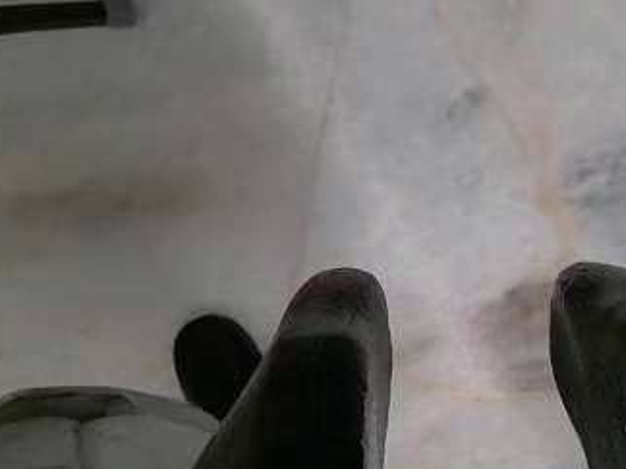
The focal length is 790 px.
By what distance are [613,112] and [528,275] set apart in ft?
0.53

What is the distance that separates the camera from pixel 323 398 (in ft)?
0.22

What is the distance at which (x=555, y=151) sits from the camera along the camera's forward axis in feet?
2.16

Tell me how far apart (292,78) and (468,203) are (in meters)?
0.19

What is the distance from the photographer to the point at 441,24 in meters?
0.68

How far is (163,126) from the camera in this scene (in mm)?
694

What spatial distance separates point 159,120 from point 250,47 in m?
0.10

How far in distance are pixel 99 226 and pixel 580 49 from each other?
17.64 inches

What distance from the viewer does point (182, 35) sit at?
701mm

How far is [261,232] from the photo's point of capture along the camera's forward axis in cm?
67.6

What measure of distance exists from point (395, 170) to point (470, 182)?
6.6cm

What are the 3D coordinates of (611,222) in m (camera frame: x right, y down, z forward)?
(0.257, -0.010, 0.648)

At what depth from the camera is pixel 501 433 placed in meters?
0.64

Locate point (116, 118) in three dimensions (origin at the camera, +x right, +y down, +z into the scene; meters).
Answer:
(-0.170, -0.102, 0.700)

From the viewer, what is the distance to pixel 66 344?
685mm

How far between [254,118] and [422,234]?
17.8 cm

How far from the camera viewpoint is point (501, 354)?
0.65 m

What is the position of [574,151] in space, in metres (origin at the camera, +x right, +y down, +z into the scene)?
(0.228, -0.072, 0.656)
